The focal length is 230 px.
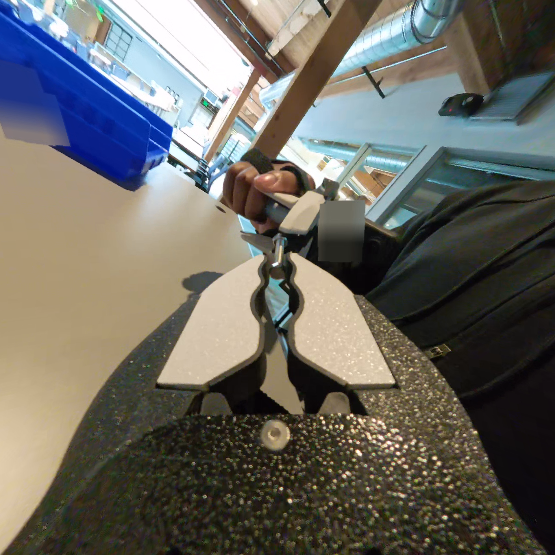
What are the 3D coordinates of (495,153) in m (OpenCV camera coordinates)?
(1.597, -0.907, 1.705)

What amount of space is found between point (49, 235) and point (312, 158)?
5.038 meters

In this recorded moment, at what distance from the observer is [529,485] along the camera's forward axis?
157 mm

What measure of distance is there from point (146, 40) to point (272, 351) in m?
7.195

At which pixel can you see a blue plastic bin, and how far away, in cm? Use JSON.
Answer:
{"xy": [99, 111], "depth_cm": 32.5}

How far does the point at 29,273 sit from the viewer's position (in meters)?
0.163

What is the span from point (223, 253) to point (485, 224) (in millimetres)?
377

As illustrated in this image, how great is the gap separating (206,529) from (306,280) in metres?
0.082

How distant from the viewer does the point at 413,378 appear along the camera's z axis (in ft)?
0.218

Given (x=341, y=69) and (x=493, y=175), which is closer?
(x=493, y=175)

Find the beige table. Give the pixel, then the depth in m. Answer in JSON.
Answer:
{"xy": [90, 240], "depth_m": 0.228}

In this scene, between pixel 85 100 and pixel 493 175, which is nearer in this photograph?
pixel 85 100

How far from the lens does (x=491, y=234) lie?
26.7 cm

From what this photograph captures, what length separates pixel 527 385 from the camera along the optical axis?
181 millimetres

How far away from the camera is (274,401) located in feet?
0.703

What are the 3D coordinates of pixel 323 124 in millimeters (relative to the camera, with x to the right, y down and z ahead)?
(814, -2720, 4138)

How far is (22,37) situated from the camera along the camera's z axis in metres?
0.276

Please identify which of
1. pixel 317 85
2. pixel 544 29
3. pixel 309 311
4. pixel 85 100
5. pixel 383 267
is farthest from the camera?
pixel 544 29

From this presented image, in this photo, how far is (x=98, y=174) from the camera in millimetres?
347
